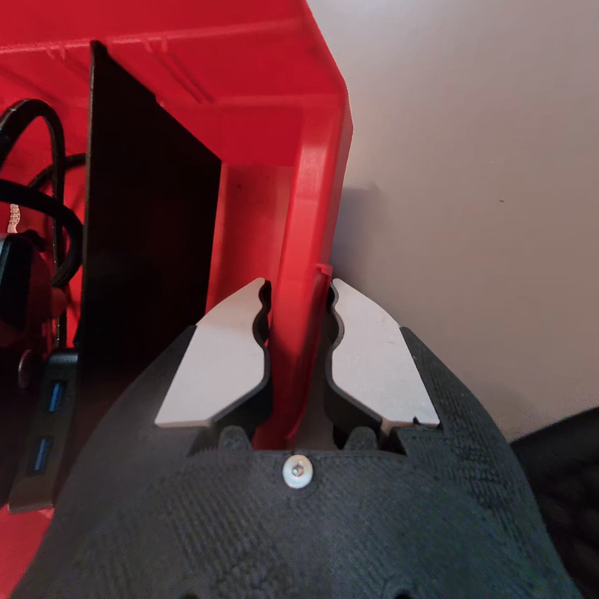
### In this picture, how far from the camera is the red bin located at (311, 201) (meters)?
About 0.097 meters.

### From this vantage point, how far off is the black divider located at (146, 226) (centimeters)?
The black divider located at (146, 226) sits about 10.8 centimeters away.

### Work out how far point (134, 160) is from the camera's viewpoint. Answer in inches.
I'd say 3.8 inches.

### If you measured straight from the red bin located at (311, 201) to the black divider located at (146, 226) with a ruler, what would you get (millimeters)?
Around 71 millimeters.

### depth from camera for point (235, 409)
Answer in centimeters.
Approximately 6.6 centimeters.

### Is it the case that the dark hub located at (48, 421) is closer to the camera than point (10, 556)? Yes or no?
Yes

